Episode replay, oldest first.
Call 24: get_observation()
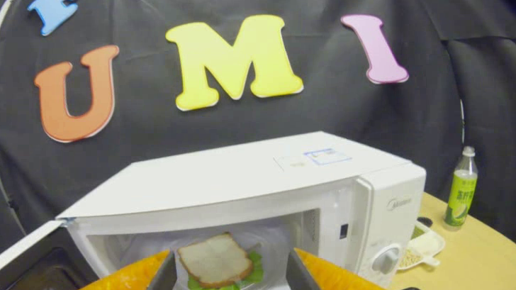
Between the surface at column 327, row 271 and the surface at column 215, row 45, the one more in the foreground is the surface at column 327, row 271.
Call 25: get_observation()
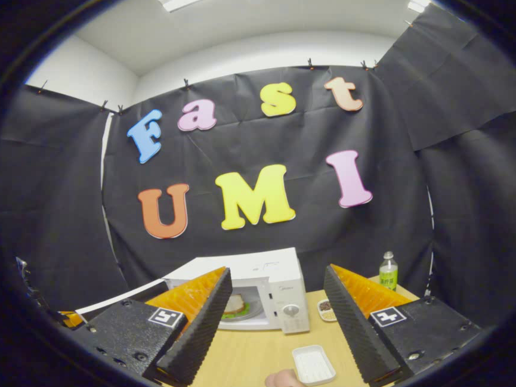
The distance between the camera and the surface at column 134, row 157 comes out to 0.948 m.
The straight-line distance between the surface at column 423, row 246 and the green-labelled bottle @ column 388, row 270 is 0.539 m.
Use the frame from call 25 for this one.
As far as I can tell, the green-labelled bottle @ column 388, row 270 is 0.442 m from the camera.
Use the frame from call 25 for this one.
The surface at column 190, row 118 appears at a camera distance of 0.953 m.
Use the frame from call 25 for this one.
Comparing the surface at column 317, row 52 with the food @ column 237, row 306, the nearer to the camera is the food @ column 237, row 306.
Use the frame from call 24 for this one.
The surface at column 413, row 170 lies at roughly 0.221 m from the camera.
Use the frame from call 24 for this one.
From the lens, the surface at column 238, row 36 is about 0.546 m away.
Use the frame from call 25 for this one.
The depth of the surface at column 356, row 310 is 0.070 m.
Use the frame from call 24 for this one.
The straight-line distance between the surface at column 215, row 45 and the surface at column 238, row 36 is 0.069 m.
